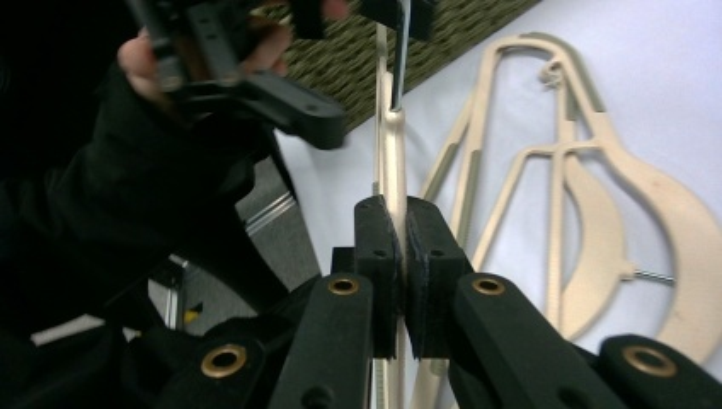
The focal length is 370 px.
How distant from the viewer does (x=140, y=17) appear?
158 millimetres

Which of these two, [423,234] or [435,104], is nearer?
[423,234]

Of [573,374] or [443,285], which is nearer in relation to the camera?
[573,374]

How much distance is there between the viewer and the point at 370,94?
35.3 centimetres

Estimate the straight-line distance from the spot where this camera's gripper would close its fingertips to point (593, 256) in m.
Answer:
0.137

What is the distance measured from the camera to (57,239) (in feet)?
0.973

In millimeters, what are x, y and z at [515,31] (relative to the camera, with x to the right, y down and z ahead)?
(142, -159, 338)

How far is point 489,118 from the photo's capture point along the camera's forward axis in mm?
289

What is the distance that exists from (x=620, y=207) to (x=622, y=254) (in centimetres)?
3.1

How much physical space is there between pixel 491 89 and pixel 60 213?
0.362 metres

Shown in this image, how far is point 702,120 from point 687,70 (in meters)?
0.044

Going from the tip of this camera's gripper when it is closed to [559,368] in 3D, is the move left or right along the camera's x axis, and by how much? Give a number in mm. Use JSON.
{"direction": "right", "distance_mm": 18}

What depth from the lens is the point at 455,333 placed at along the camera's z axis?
7.4cm

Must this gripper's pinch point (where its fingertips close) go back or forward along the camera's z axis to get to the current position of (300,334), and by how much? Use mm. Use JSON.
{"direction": "back", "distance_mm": 56}

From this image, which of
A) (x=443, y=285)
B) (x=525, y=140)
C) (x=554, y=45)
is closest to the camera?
(x=443, y=285)

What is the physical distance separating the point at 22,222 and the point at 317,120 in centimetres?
30.6

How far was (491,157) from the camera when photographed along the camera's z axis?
265 mm

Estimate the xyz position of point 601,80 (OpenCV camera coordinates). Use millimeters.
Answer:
(169, -86, 257)

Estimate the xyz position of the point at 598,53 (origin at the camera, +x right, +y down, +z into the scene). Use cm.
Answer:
(17.8, -11.2, 27.4)

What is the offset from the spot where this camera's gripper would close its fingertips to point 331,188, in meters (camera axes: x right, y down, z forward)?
(-0.035, -0.021, 0.223)

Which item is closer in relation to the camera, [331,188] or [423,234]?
[423,234]

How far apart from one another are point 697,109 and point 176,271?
176.0 cm

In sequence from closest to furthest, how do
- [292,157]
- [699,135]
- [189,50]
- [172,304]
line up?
[189,50], [699,135], [292,157], [172,304]

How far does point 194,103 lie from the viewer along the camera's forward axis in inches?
5.99

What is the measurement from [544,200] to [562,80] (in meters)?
0.106

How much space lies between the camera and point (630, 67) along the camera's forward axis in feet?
0.828

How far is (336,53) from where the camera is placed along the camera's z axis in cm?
32.2
